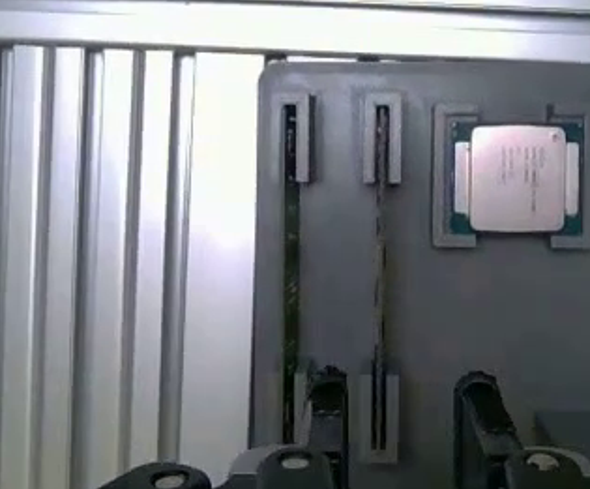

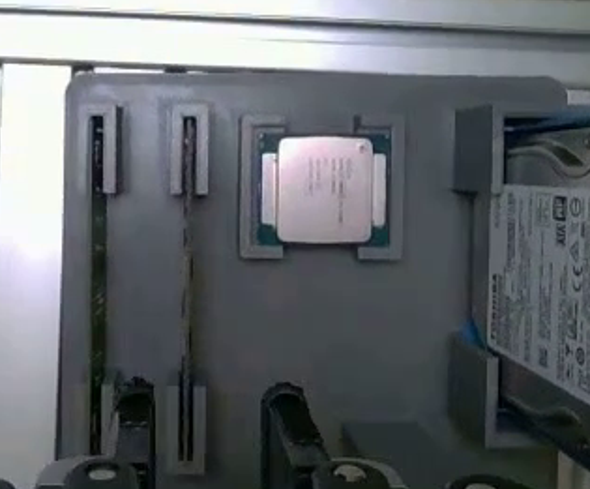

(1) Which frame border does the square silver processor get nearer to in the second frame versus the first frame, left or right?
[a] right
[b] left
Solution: b
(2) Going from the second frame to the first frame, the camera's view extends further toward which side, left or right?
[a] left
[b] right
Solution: a
